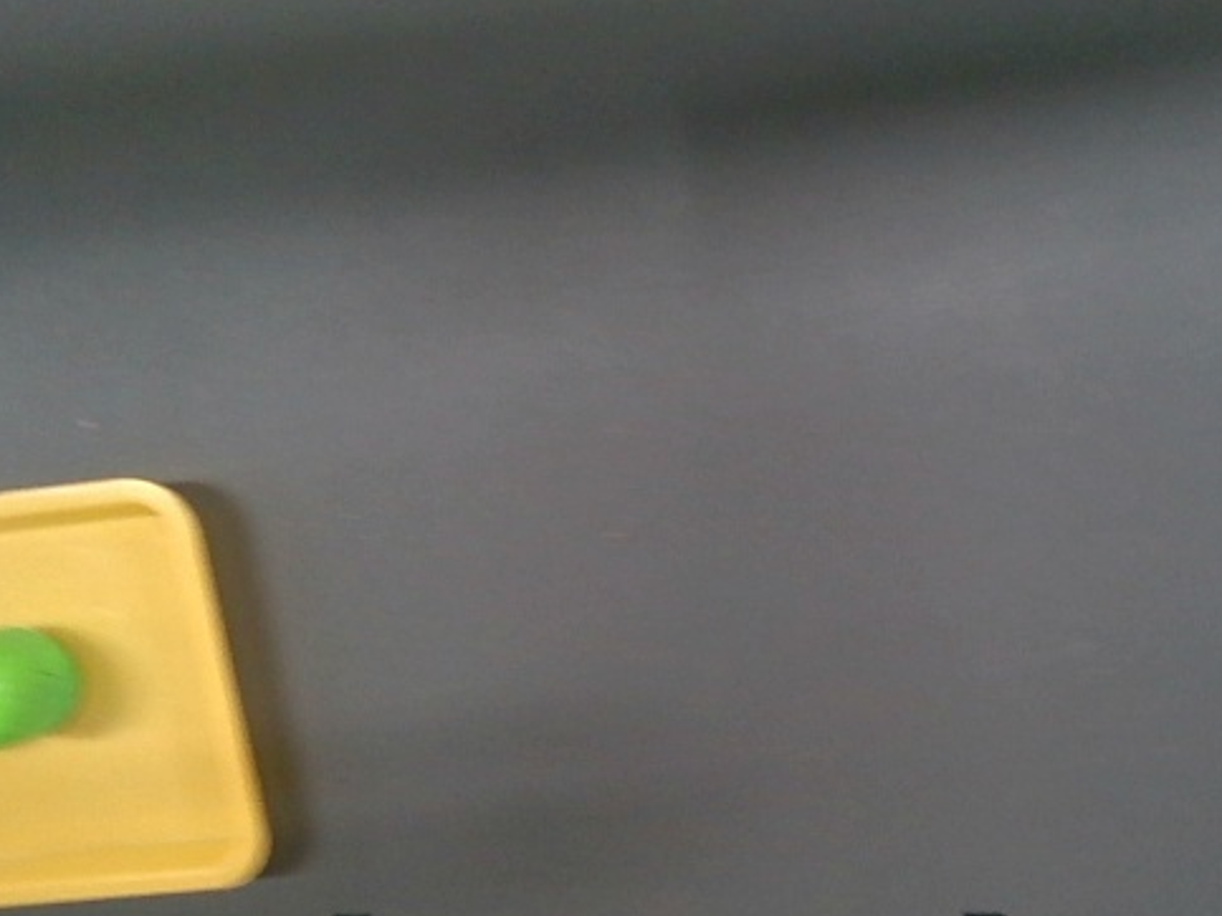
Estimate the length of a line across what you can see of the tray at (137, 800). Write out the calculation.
True size: about 26.6 cm
Edges: (50, 488), (86, 897)
Size in pixels = sqrt((86 - 50)^2 + (897 - 488)^2) = 411 px
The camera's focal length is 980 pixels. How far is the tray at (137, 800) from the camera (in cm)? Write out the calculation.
Distance = focal length * true size / size in pixels = 980 * 26.6 / 411 = 63.4 cm
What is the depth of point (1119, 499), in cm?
57.4
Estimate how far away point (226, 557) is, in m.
0.61
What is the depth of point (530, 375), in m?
0.58
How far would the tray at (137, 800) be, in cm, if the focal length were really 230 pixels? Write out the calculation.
Distance = focal length * true size / size in pixels = 230 * 26.6 / 411 = 14.9 cm
